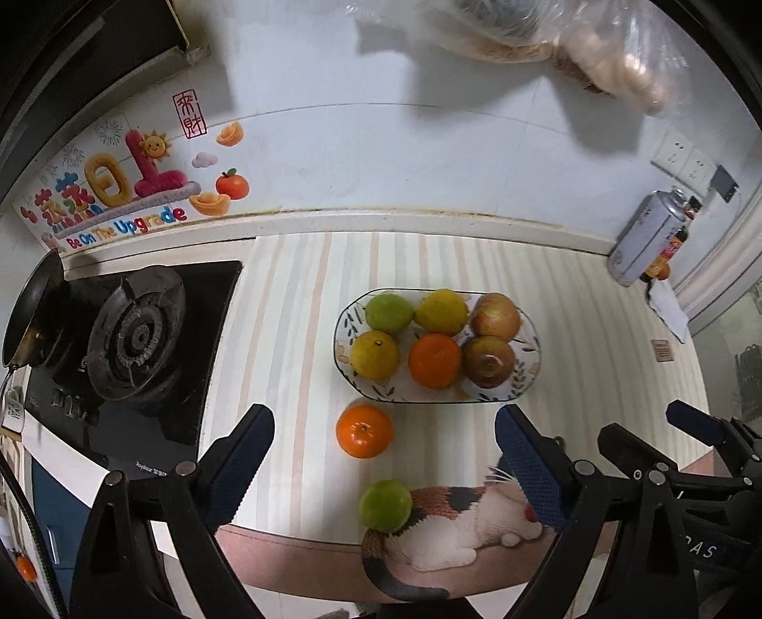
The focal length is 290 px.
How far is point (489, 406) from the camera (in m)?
0.35
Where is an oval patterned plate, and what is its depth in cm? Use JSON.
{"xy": [529, 376], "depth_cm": 34.9}
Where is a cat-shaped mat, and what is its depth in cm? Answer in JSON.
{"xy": [467, 529], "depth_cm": 28.0}
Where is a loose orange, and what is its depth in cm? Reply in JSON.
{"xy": [365, 431], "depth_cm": 29.5}
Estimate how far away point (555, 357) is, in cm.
38.9
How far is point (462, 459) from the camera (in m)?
0.32
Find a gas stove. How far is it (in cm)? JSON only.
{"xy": [138, 334], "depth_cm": 36.9}
